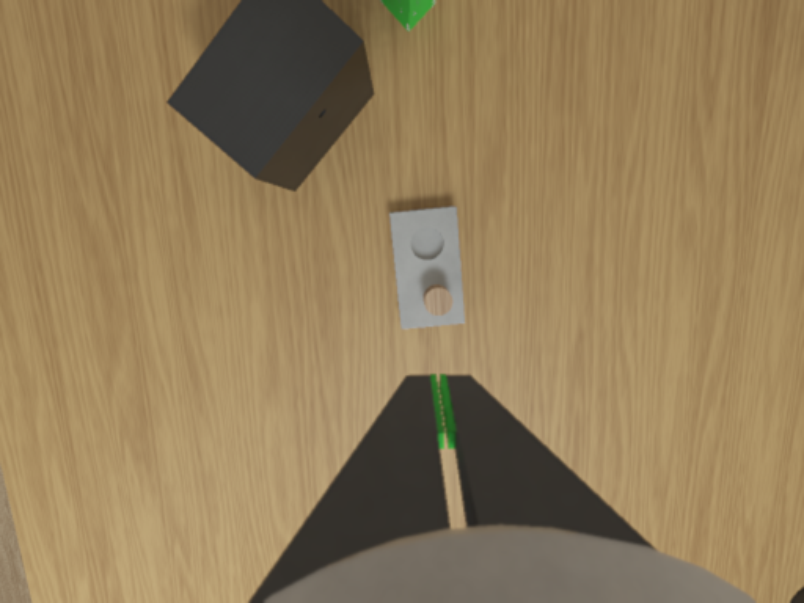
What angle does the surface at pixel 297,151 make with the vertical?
0°.
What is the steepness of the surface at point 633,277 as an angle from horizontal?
0°.
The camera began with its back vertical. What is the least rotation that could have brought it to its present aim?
80°.
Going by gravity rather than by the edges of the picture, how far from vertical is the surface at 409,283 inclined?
90°.
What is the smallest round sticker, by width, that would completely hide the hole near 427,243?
0.025 m.
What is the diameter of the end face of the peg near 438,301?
0.021 m.
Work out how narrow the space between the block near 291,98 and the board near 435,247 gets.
0.066 m.
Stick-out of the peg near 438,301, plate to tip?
0.019 m.
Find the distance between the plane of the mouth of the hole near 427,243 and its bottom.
0.006 m.
